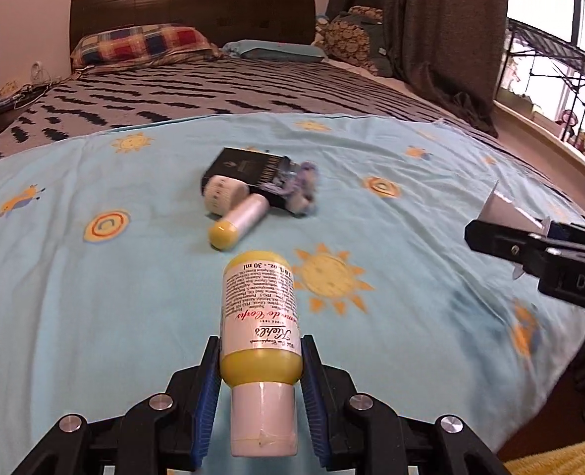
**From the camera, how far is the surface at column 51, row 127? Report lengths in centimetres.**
47.1 centimetres

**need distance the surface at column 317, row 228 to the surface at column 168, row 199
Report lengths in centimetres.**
14.3 centimetres

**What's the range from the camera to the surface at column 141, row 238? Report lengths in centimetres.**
22.2 centimetres

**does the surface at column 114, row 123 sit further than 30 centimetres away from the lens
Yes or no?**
Yes

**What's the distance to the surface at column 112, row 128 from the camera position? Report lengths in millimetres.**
450 millimetres

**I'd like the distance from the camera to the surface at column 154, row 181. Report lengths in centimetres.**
29.9 centimetres

